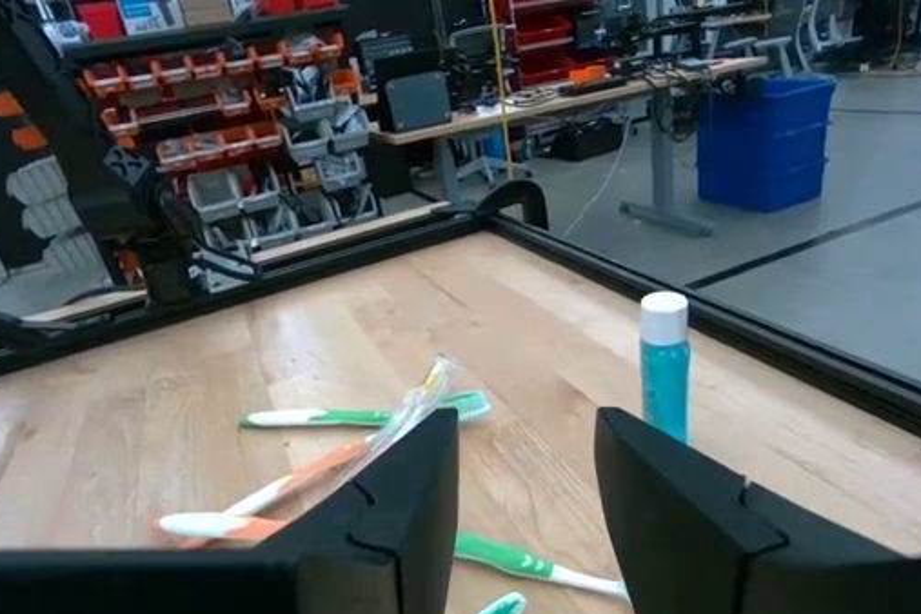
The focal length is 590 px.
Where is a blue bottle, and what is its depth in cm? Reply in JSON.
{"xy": [662, 306], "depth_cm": 29.2}
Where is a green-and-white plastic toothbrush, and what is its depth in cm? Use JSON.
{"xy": [496, 554], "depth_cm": 27.5}
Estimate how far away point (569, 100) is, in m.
2.392
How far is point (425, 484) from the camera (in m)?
0.073
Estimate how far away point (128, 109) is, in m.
1.951
